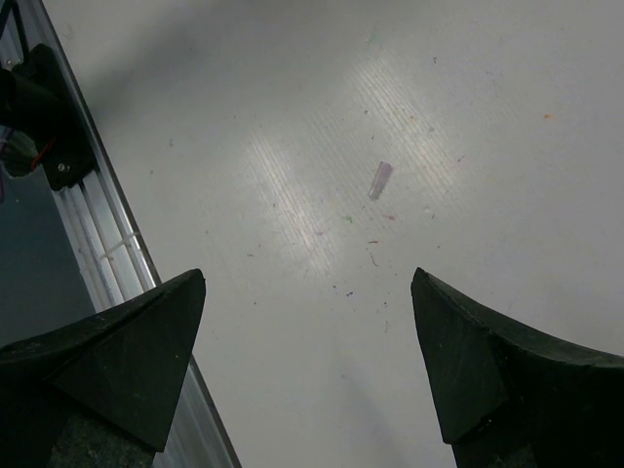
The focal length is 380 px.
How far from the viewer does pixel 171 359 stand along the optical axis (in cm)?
11.7

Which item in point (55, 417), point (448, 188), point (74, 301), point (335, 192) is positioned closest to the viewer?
point (55, 417)

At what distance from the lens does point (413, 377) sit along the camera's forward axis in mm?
328

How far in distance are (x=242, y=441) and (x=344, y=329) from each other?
15.5 centimetres

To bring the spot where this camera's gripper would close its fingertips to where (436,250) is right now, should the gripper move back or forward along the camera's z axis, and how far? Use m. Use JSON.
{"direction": "forward", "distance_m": 0.182}

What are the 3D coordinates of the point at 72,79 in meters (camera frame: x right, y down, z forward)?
(-0.319, -0.198, 0.490)

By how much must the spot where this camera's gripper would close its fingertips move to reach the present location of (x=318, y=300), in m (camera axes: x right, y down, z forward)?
(0.004, 0.046, 0.213)

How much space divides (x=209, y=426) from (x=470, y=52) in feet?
1.433

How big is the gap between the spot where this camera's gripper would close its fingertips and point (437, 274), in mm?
211

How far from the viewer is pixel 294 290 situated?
371mm

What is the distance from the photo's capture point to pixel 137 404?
0.318 feet

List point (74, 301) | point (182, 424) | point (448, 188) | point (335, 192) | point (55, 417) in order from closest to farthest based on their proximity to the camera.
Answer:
1. point (55, 417)
2. point (448, 188)
3. point (335, 192)
4. point (182, 424)
5. point (74, 301)

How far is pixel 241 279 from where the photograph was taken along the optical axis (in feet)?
1.280

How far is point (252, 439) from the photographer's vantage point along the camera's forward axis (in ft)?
1.220

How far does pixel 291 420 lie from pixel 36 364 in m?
0.336

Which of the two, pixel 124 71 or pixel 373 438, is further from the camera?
pixel 124 71

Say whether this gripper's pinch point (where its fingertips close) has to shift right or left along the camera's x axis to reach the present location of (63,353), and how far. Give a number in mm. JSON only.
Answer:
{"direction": "left", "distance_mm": 43}

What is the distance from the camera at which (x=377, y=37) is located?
0.365 m

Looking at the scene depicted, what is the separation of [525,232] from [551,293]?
0.052 metres

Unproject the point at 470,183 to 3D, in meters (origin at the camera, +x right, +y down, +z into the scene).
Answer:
(0.129, -0.041, 0.327)

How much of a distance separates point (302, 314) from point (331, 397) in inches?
3.12

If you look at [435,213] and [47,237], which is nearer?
[435,213]

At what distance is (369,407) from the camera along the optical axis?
1.110 feet

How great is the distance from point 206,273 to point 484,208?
0.914 feet

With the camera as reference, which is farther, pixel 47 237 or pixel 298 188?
pixel 47 237

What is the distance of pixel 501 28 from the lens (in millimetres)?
330

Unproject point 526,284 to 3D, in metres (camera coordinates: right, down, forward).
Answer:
(0.167, 0.042, 0.307)
